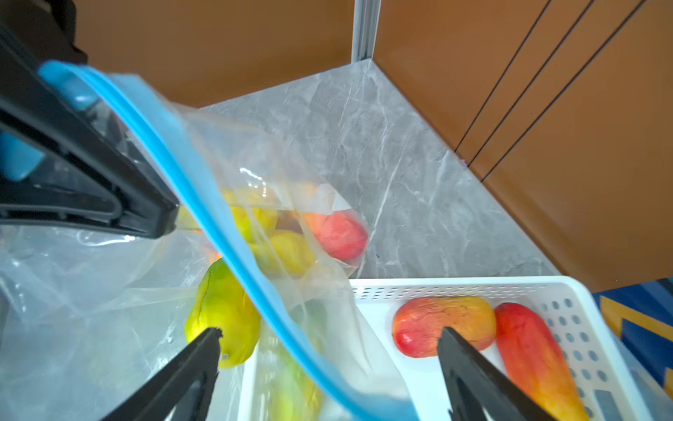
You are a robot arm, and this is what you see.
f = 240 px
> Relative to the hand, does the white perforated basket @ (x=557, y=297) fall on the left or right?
right
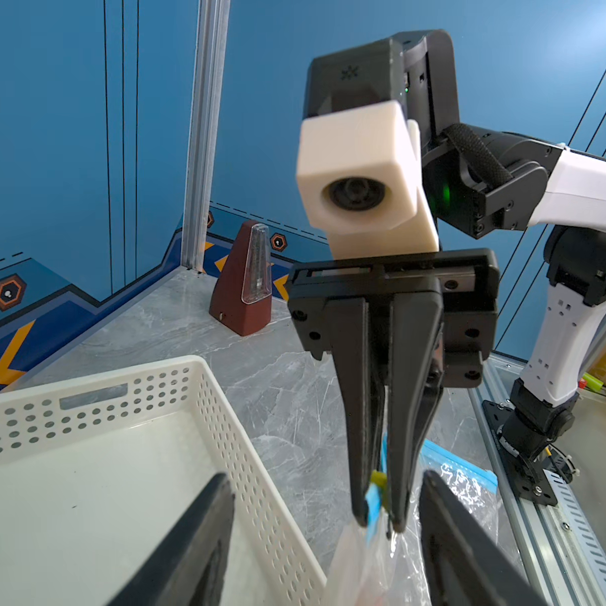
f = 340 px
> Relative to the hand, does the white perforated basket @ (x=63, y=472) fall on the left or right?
left
